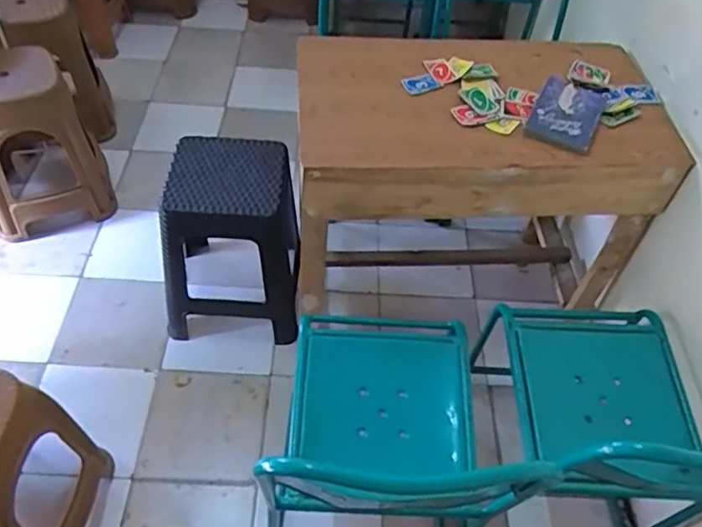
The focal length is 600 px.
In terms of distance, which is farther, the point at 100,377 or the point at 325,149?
the point at 100,377

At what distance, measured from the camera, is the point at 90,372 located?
155.7cm

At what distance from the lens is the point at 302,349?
1164 mm

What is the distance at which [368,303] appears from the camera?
181.0 cm

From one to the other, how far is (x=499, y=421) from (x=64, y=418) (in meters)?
1.01

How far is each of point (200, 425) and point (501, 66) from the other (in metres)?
1.13

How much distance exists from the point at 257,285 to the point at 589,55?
1.06 meters

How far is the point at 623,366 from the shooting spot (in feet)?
3.84

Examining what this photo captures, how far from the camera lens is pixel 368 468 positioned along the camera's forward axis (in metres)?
1.05

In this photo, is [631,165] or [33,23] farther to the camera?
[33,23]

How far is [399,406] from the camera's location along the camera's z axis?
110.5 centimetres

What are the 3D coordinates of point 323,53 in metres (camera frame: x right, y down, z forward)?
(-0.064, -0.493, 1.421)

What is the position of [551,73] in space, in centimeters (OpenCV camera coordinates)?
(45.1, -42.6, 136.3)

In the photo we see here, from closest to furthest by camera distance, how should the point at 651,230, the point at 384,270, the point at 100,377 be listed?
the point at 651,230
the point at 100,377
the point at 384,270

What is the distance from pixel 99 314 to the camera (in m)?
1.66

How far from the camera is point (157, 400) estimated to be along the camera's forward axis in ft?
4.97

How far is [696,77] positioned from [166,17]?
7.083 ft

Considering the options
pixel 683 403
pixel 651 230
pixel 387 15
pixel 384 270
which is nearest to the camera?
pixel 683 403

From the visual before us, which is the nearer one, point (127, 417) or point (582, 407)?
point (582, 407)

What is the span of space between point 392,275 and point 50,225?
103.6 centimetres

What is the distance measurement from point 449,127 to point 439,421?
1.956 feet

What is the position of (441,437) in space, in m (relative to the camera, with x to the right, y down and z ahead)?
(0.160, 0.306, 1.061)

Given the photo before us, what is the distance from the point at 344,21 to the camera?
2.48 m
